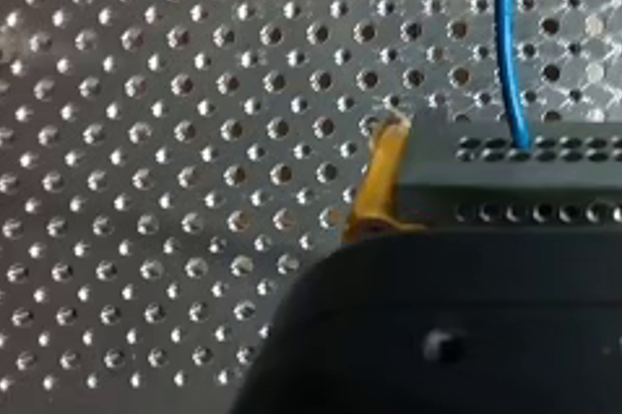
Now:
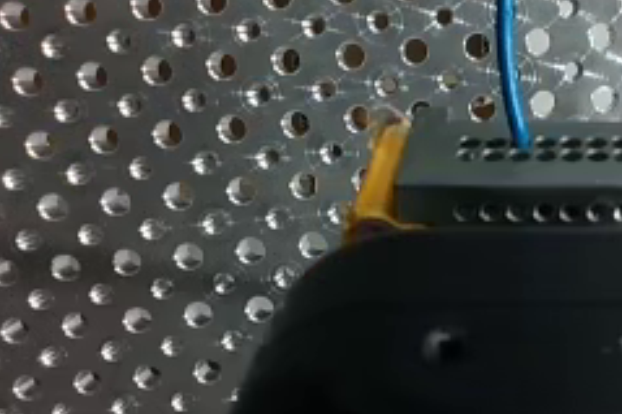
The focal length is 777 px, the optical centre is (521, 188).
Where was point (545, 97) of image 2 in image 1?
out of view
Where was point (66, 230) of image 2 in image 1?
[291, 239]
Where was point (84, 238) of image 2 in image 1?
[303, 245]
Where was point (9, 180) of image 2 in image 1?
[254, 201]
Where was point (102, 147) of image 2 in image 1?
[323, 180]
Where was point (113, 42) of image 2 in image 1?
[338, 107]
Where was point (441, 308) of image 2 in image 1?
on the gripper
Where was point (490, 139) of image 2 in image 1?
on the gripper
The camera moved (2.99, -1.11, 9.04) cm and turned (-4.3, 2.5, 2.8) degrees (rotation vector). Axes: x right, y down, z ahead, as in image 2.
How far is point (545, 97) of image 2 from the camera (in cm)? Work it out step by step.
Match in image 1: out of view, so can't triangulate
Depth ≈ 25.3 cm
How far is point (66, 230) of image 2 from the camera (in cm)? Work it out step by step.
Match in image 1: (291, 239)
Lens distortion: small
Without the rotation = (291, 239) rotated by (4.3, -2.5, -2.8) degrees = (256, 193)
Shift in x = 256 - 66 = 190 px
Pixels from centre = 256 - 521 = -265 px
Depth = (focal length * move right - pixels from centre * move ahead) / shift = (777 * 2.99 - (-265) * 9.04) / 190 = (2323.23 - (-2395.6)) / 190 = 4718.83 / 190 = 24.8 cm
